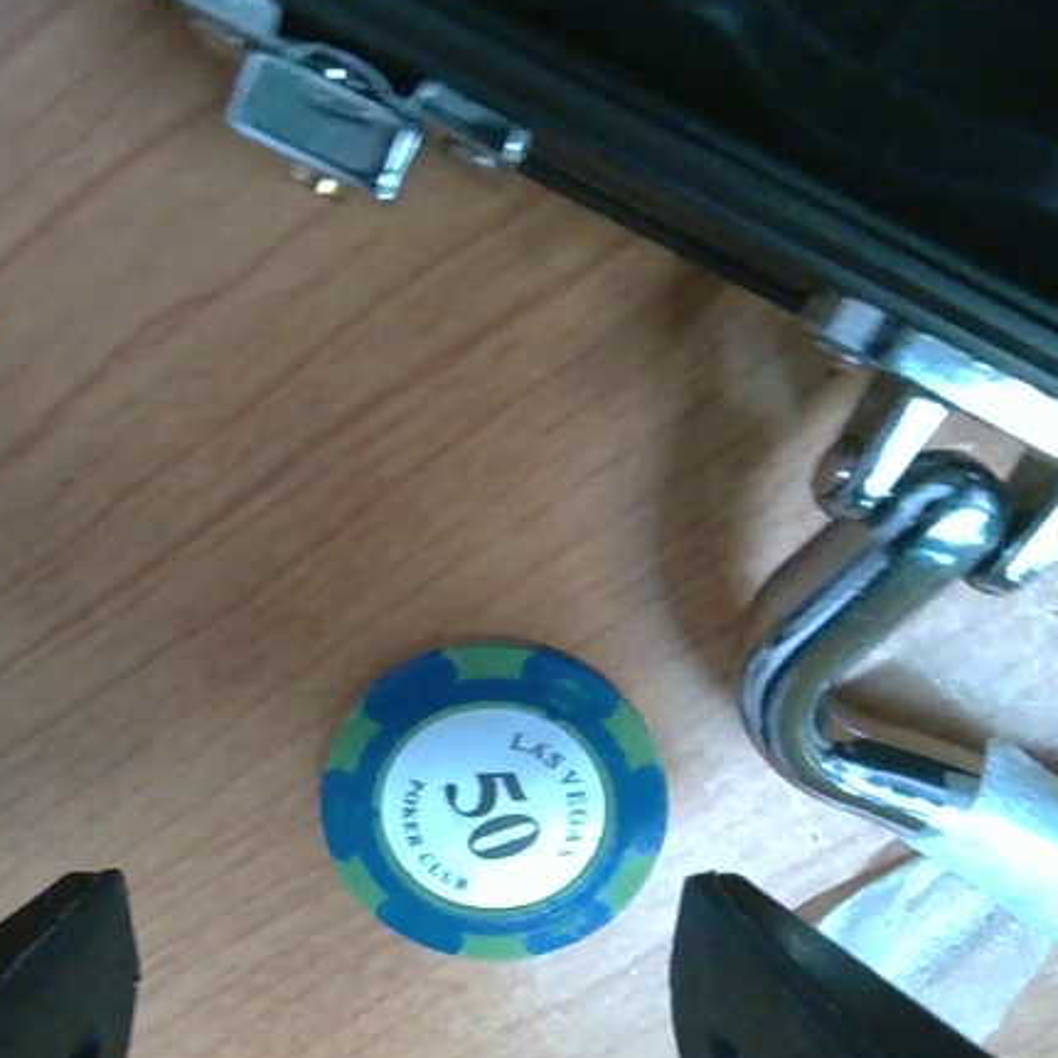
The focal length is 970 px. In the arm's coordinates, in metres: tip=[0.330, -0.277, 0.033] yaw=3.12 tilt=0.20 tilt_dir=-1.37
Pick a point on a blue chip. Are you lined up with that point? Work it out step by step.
Blue chip: pixel (493, 788)
Going straight down, the gripper lands at: (413, 844)
Gap right in the image ~ 0.009 m
Gap up in the image ~ 0.007 m
Image right, in the arm's axes = (cos(yaw), sin(yaw)) = (cos(3.12), sin(3.12)) = (-1.000, 0.022)
Image up, in the arm's axes = (-sin(yaw), cos(yaw)) = (-0.022, -1.000)
Move = gap right * image right + gap up * image up = 0.009 * (-1.000, 0.022) + 0.007 * (-0.022, -1.000) = (-0.009, -0.007) m
Target = tip + move = (0.330, -0.277) + (-0.009, -0.007) = (0.321, -0.284) m
Distance to move = sqrt((-0.009)**2 + (-0.007)**2) = 0.011 m
Lined up (within 0.02 m)? 0.011 < 0.02, so yes
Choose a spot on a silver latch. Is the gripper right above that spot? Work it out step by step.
Silver latch: pixel (313, 102)
Going straight down, the gripper lands at: (413, 844)
Gap right in the image ~ -0.007 m
Gap up in the image ~ 0.073 m
Image right, in the arm's axes = (cos(yaw), sin(yaw)) = (cos(3.12), sin(3.12)) = (-1.000, 0.022)
Image up, in the arm's axes = (-sin(yaw), cos(yaw)) = (-0.022, -1.000)
Move = gap right * image right + gap up * image up = -0.007 * (-1.000, 0.022) + 0.073 * (-0.022, -1.000) = (0.005, -0.073) m
Target = tip + move = (0.330, -0.277) + (0.005, -0.073) = (0.335, -0.350) m
Distance to move = sqrt(0.005**2 + (-0.073)**2) = 0.073 m
Lined up (within 0.02 m)? 0.073 >= 0.02, so no
